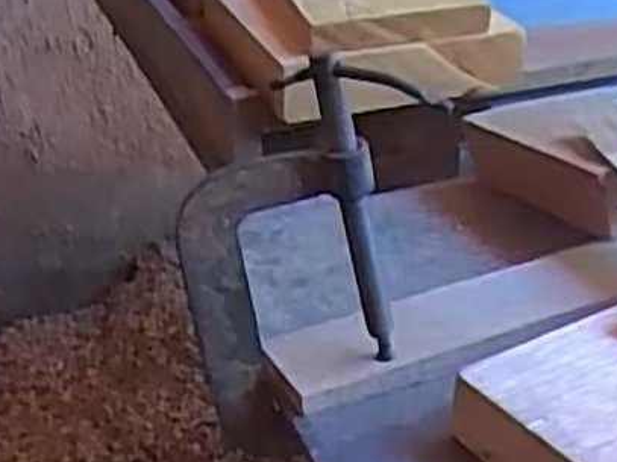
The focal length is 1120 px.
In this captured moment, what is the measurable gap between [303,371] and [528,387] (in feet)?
0.340

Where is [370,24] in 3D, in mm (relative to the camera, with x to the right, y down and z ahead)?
(36, -120, 655)

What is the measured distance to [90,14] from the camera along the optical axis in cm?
130.8

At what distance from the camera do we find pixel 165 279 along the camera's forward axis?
4.915ft

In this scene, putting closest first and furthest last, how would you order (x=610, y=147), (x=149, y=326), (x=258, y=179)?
(x=258, y=179) → (x=610, y=147) → (x=149, y=326)

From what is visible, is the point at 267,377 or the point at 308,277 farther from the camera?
the point at 308,277

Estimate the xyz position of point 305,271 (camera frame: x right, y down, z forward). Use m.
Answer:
(-0.002, 0.021, 0.582)

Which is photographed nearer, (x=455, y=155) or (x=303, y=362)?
(x=303, y=362)

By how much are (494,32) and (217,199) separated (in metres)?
0.292

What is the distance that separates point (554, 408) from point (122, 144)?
106.8cm

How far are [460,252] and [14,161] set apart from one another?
93.3cm

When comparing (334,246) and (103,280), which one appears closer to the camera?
(334,246)

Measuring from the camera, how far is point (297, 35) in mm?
665

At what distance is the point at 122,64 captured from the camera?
1.357m

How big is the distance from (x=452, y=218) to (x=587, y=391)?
0.699ft

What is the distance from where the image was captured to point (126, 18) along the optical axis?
90.1 centimetres

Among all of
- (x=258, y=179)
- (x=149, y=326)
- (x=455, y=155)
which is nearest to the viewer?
(x=258, y=179)

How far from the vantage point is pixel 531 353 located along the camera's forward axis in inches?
18.09

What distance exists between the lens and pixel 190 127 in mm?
773

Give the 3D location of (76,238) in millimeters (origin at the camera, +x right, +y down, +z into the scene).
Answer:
(-310, 10, 1489)

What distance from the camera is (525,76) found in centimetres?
72.9

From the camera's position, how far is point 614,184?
0.560m

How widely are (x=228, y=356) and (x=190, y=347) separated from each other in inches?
36.89
